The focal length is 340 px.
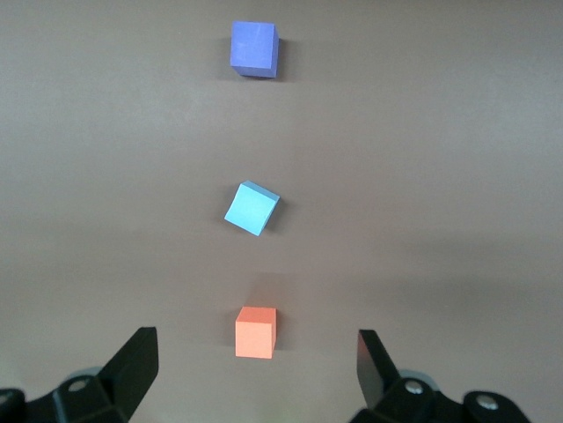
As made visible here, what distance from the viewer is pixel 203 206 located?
1.928ft

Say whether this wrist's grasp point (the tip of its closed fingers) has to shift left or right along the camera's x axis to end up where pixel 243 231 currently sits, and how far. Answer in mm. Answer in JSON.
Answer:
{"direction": "left", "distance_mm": 59}

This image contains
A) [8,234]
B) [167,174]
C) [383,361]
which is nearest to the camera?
[383,361]

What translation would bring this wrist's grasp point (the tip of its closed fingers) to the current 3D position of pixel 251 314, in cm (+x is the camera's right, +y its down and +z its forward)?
(-4.5, 11.4, 41.9)

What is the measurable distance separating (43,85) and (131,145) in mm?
180

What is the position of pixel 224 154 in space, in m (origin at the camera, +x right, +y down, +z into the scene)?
(-0.098, -0.097, 0.569)

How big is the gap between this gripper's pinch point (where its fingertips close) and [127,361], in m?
0.06

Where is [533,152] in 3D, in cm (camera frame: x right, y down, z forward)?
(39.0, -9.5, 52.6)

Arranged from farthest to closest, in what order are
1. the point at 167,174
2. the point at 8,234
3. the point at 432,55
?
the point at 8,234 > the point at 167,174 > the point at 432,55

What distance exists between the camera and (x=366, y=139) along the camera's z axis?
0.54 m

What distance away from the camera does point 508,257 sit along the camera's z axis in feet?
1.83

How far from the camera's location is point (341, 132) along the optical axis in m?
0.55

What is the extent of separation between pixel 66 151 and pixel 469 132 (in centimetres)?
67.3

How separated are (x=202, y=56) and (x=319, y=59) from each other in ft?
0.61

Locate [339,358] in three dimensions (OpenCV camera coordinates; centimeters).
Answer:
(10.1, 26.4, 61.6)

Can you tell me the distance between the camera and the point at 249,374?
2.092 feet

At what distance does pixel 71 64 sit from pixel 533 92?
0.74m

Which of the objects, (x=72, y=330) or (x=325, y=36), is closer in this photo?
(x=325, y=36)

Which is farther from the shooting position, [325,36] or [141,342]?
[325,36]

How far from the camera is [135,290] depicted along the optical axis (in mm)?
626

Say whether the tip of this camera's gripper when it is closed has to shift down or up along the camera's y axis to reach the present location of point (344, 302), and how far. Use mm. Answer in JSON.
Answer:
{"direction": "down", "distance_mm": 97}

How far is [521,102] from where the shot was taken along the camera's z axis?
51.5cm

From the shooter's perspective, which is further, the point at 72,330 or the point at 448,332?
the point at 72,330

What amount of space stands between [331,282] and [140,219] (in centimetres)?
35.4

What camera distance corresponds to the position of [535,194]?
53.7 centimetres

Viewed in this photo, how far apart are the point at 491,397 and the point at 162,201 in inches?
22.35

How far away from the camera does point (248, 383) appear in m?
0.64
